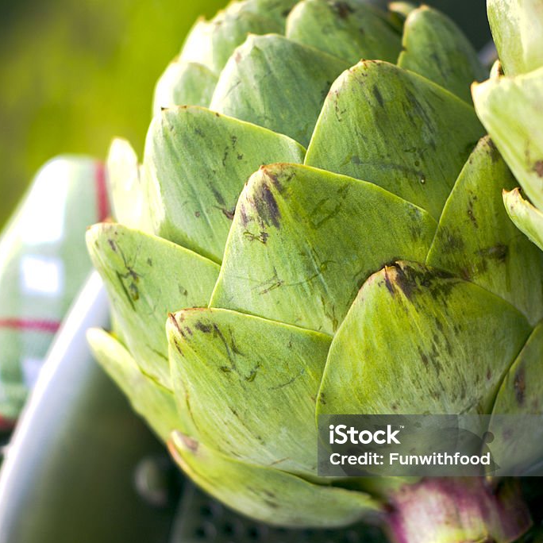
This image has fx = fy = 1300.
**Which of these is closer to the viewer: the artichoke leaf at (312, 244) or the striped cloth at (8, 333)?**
The artichoke leaf

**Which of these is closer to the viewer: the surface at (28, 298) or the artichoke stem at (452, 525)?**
The artichoke stem at (452, 525)

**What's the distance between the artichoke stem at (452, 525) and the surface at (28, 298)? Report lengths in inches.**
6.6 in

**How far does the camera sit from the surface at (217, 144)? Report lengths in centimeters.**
27.6 cm

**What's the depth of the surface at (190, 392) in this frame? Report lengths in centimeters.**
27.7 cm

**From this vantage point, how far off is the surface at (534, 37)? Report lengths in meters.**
0.232 m

